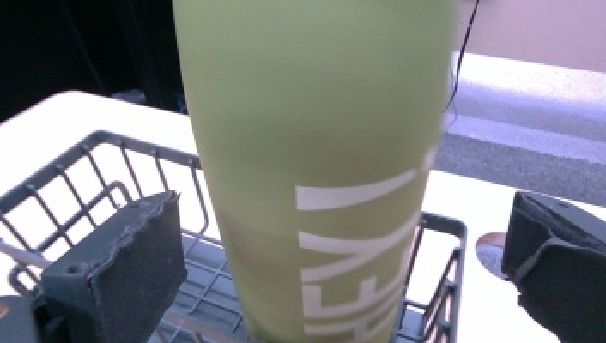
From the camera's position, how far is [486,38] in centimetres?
130.1

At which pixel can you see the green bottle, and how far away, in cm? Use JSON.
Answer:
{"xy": [318, 151], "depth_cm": 8.0}

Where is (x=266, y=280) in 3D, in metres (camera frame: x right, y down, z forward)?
(-0.011, 0.033, 0.111)

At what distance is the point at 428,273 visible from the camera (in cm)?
28.8

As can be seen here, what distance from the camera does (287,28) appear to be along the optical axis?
69mm

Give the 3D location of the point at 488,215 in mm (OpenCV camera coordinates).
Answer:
(167, 39, 329)

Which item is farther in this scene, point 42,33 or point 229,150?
point 42,33

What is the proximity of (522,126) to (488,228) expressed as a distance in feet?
4.743

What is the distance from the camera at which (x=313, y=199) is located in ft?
0.286

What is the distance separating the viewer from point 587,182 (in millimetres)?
1361

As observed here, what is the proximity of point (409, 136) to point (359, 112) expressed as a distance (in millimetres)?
15

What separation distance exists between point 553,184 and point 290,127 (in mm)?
1596

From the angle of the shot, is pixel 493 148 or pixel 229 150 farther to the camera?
pixel 493 148

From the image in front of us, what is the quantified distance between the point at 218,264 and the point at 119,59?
5.118 ft

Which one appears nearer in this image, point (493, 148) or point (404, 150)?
point (404, 150)

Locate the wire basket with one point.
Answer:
(78,192)

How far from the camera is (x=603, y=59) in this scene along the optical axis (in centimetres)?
123.7

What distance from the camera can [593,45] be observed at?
122.0cm

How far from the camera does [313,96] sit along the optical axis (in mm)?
74
